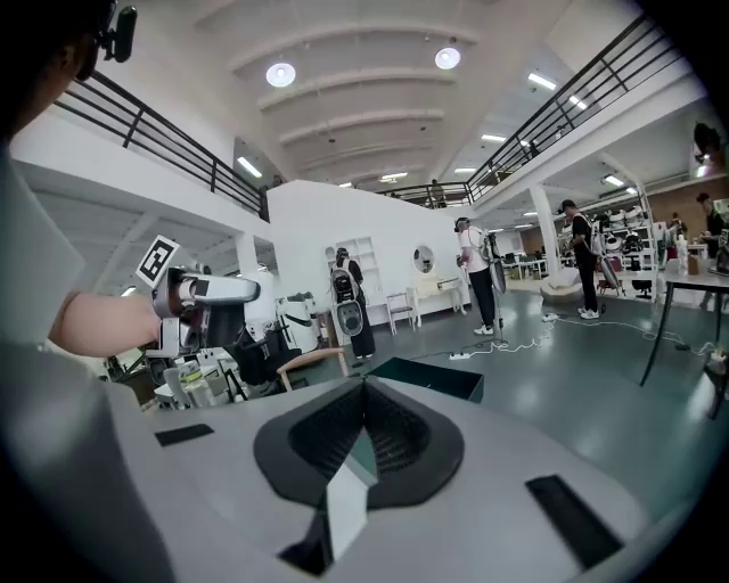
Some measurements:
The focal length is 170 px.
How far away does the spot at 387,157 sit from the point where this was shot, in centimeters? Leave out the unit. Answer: 590
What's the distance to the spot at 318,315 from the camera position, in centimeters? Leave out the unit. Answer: 290
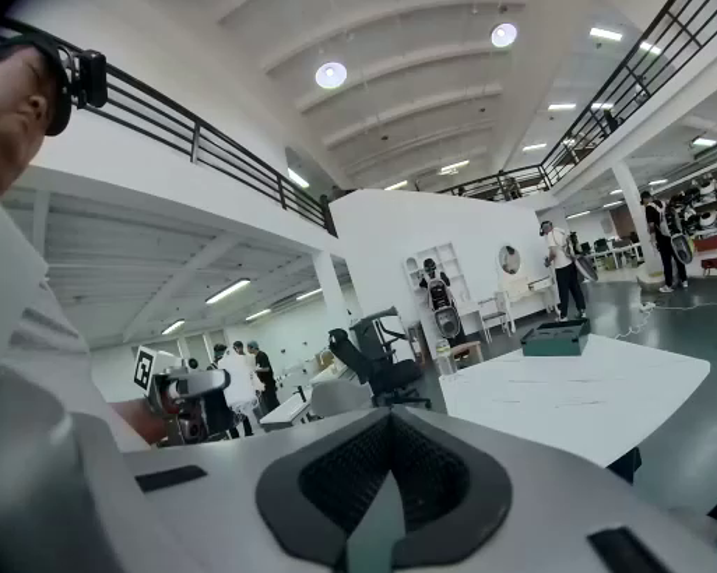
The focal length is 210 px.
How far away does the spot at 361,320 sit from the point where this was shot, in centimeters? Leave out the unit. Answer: 284
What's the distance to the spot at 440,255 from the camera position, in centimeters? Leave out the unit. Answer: 357
